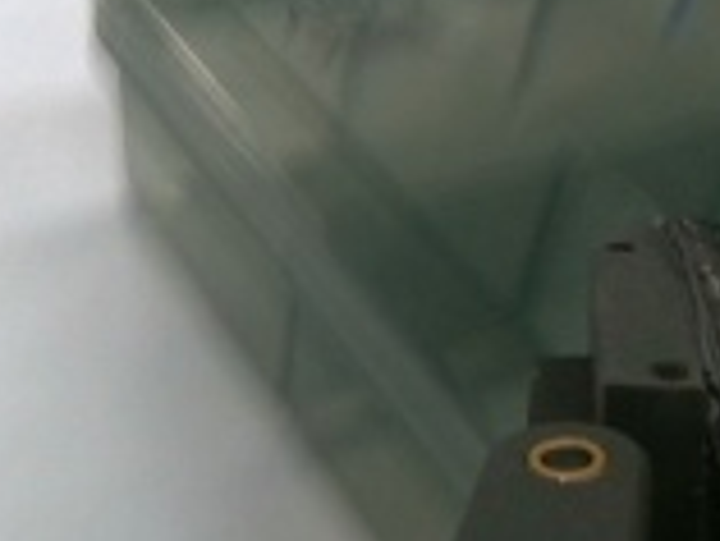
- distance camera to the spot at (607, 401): 3.1 inches
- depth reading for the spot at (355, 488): 5.9 inches
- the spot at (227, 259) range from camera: 6.3 inches
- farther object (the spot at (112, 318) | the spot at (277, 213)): the spot at (112, 318)
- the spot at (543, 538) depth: 2.5 inches
